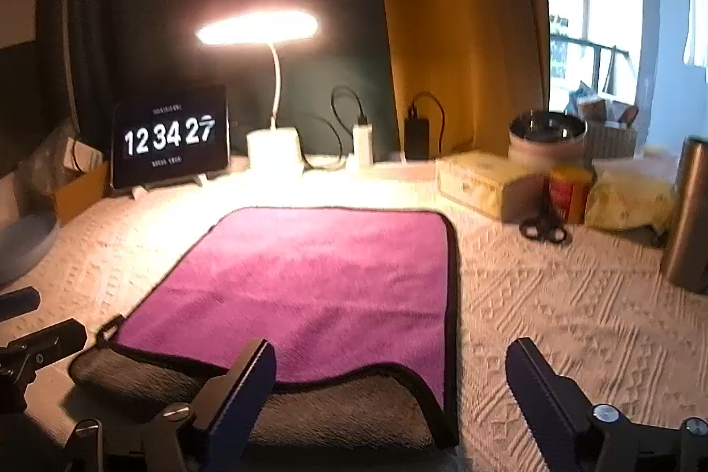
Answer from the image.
| length estimate for the tissue box at (491, 185) | 15.4 cm |
| distance from the tissue box at (491, 185) to the desk lamp at (273, 149) | 36.1 cm |
| the tissue box at (491, 185) camera range | 40.5 cm |
